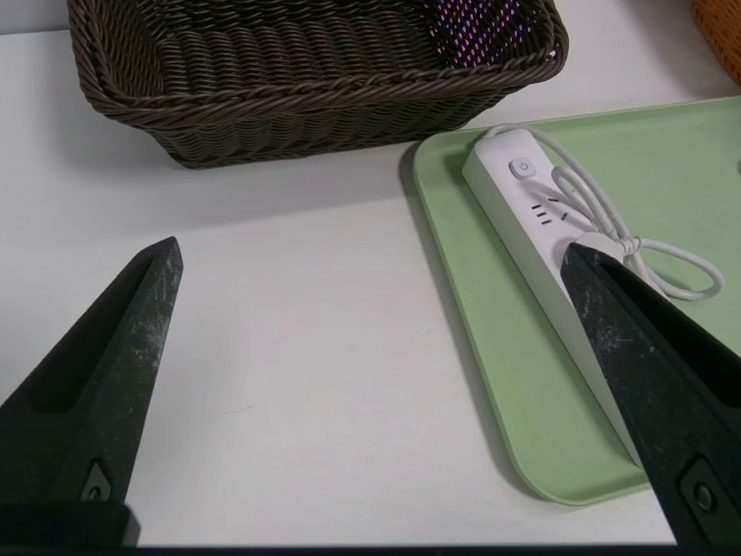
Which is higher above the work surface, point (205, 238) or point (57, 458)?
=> It's point (57, 458).
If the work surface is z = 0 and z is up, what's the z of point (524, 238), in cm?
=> It's 2.7 centimetres up.
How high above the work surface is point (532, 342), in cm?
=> It's 0.0 centimetres up.
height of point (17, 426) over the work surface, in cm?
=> Its height is 24.0 centimetres.
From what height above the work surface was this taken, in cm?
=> It's 31.4 centimetres up.
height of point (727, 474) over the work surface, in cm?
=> Its height is 24.3 centimetres.
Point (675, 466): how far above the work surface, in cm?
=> Its height is 23.1 centimetres.
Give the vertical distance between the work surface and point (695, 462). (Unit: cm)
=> Its height is 23.7 centimetres.
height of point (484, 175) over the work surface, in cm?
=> It's 2.7 centimetres up.
